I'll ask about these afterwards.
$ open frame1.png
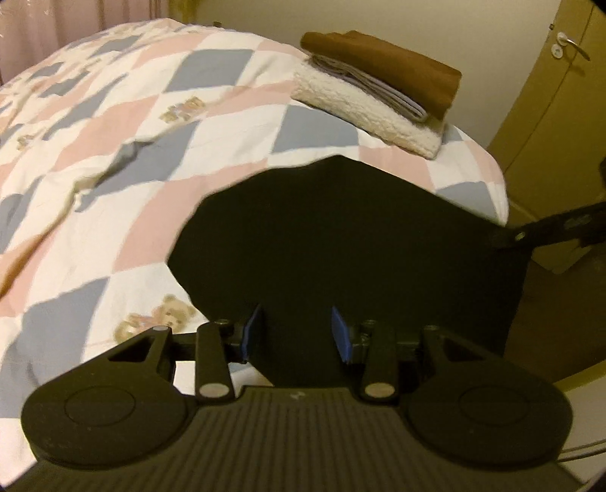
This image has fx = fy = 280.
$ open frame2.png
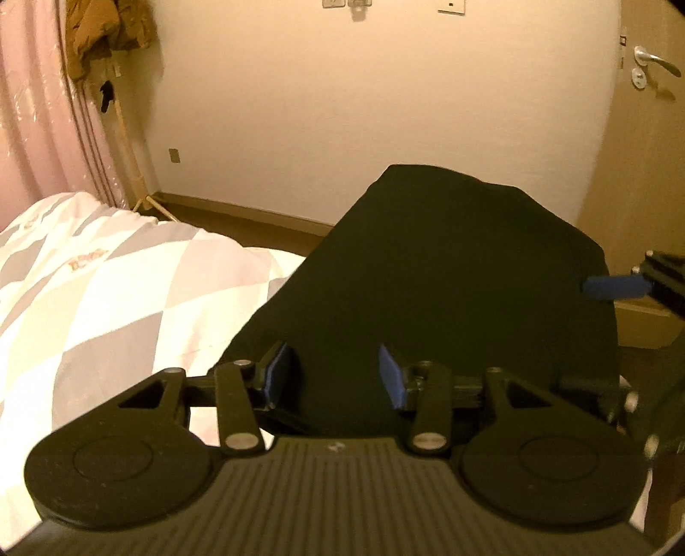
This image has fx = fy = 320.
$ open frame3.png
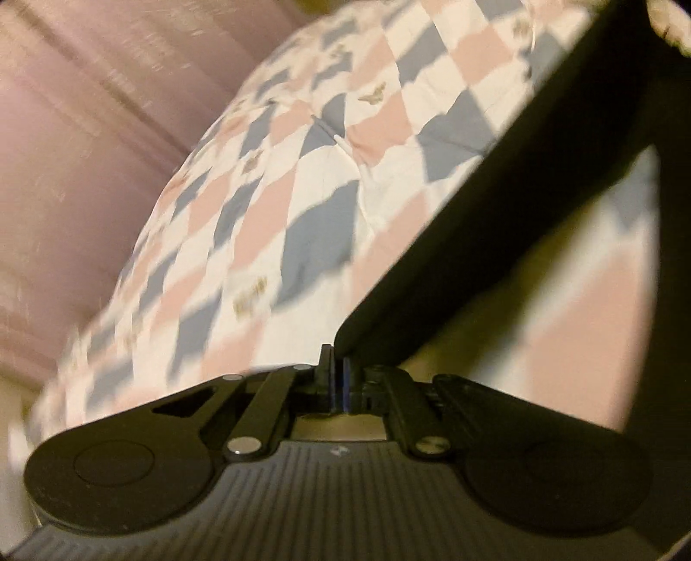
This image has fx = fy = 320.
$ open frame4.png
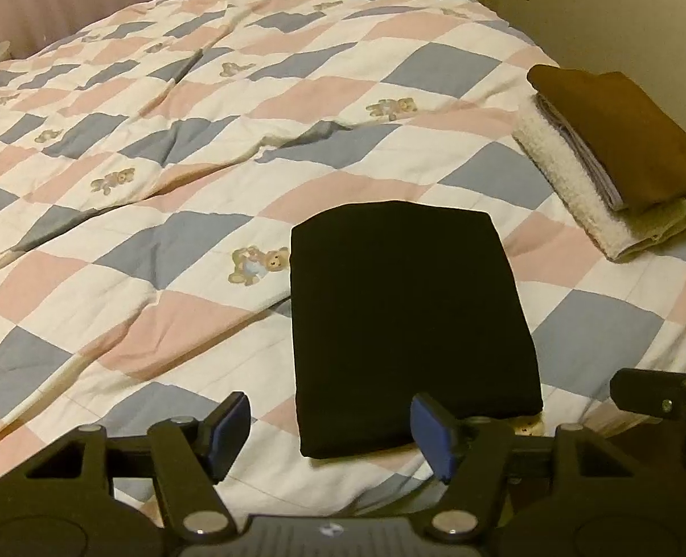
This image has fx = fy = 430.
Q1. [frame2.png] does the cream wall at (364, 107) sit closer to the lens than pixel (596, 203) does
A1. No

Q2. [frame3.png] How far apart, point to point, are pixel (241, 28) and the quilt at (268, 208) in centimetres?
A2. 153.7cm

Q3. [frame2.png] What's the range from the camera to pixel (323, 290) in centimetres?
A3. 18.6cm

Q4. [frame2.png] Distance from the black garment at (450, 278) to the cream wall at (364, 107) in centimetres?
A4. 104.4cm

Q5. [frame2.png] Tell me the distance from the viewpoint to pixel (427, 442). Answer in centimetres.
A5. 6.1cm

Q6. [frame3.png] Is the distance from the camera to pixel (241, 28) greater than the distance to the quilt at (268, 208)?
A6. Yes

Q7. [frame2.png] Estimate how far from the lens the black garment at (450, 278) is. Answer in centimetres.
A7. 19.0cm

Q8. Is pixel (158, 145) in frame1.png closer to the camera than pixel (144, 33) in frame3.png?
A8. Yes

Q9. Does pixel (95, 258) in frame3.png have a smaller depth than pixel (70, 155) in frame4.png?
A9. No

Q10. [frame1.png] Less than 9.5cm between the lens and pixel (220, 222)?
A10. No

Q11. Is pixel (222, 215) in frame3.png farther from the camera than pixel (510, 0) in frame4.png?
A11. No

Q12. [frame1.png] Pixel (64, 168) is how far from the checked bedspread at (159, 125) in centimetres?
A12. 16.5cm

